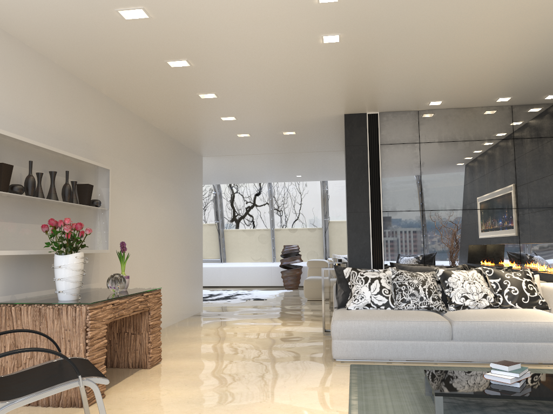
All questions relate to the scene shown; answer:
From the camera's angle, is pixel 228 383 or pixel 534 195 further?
pixel 534 195

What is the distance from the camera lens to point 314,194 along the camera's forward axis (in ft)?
45.7

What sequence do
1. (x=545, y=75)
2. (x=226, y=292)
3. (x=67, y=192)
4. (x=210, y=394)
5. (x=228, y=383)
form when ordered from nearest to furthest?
1. (x=210, y=394)
2. (x=228, y=383)
3. (x=67, y=192)
4. (x=545, y=75)
5. (x=226, y=292)

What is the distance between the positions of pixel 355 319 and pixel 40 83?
3680 mm

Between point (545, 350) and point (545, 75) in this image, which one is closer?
point (545, 350)

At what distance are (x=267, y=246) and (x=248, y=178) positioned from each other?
3112 millimetres

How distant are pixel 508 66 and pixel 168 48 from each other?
129 inches

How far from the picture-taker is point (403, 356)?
4.65 metres

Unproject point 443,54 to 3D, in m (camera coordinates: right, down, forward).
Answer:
(1.53, -1.41, 4.41)

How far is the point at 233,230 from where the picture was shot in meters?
14.4

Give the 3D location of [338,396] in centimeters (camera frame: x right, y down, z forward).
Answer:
(48, 145, 366)

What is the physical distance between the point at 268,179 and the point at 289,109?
246 inches

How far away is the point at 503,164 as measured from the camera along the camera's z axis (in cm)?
600

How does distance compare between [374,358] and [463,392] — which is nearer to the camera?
[463,392]

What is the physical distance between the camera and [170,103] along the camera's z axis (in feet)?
18.9

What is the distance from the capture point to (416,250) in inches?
239

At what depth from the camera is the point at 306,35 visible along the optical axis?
3.99m

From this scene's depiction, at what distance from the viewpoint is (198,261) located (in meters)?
8.69

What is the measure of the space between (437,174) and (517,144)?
105cm

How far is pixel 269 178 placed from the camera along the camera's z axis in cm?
1209

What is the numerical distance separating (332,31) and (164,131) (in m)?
3.89

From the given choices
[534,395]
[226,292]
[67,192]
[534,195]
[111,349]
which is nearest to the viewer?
[534,395]

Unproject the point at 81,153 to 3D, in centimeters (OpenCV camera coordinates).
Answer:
(-199, -55, 489)
